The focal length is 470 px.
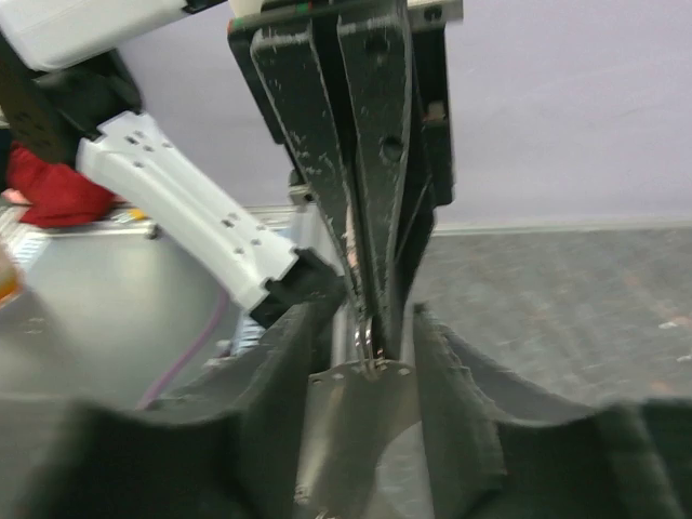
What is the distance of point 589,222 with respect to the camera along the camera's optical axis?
68.0 cm

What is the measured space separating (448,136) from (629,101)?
583 mm

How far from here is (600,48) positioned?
0.580m

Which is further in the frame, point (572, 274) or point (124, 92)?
point (572, 274)

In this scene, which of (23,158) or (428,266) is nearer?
(428,266)

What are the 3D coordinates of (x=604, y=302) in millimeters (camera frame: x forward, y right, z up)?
(565, 323, -53)

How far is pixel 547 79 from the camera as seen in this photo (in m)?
0.610

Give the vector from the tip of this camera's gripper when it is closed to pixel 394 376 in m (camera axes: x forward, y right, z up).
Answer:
(0.026, 0.013, -0.027)

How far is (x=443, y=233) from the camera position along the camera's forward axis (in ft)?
2.248

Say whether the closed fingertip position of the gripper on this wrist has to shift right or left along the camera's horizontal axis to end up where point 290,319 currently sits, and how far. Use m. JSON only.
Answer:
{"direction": "left", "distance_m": 0.020}

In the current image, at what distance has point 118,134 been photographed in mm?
393

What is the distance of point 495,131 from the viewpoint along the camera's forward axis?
66.4cm

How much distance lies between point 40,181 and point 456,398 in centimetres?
87.2

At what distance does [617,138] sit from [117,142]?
648mm

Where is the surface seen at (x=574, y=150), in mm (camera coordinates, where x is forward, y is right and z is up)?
(678, 341, 162)

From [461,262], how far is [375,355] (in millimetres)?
489

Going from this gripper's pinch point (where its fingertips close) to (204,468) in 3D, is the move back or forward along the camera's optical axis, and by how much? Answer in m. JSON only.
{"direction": "back", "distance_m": 0.097}

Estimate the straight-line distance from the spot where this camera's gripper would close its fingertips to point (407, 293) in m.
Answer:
0.052

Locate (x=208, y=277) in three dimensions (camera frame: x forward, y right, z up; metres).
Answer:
(0.647, -0.187, -0.024)

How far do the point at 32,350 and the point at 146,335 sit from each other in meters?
0.134

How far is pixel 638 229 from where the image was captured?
2.170ft

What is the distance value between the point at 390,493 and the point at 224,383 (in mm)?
387

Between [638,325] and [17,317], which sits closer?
[638,325]

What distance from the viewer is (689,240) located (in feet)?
2.084

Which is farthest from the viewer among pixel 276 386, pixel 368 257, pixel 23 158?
pixel 23 158

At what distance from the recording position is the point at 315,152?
0.537ft

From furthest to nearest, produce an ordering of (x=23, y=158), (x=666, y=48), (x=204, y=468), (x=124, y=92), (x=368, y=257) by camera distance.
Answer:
1. (x=23, y=158)
2. (x=666, y=48)
3. (x=124, y=92)
4. (x=368, y=257)
5. (x=204, y=468)
